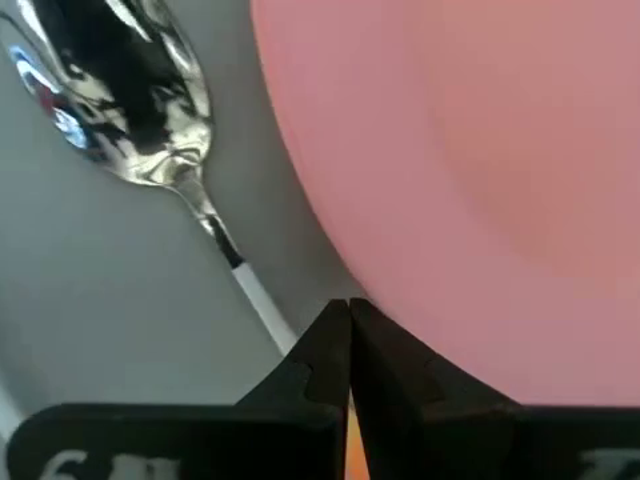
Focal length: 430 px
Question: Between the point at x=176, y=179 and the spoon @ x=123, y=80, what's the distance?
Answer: roughly 25 mm

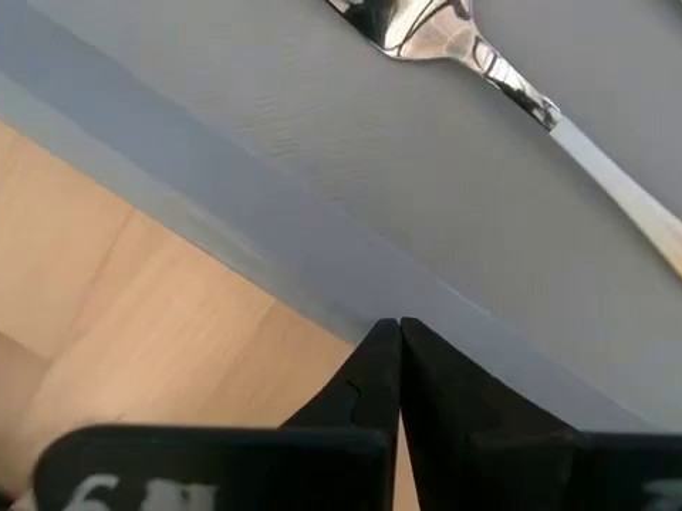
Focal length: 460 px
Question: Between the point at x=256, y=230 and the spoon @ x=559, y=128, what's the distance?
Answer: roughly 80 mm

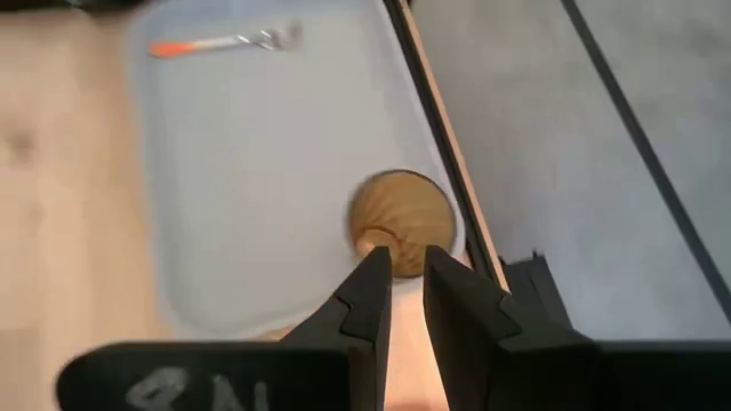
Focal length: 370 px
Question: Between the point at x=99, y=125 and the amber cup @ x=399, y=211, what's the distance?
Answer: roughly 406 mm

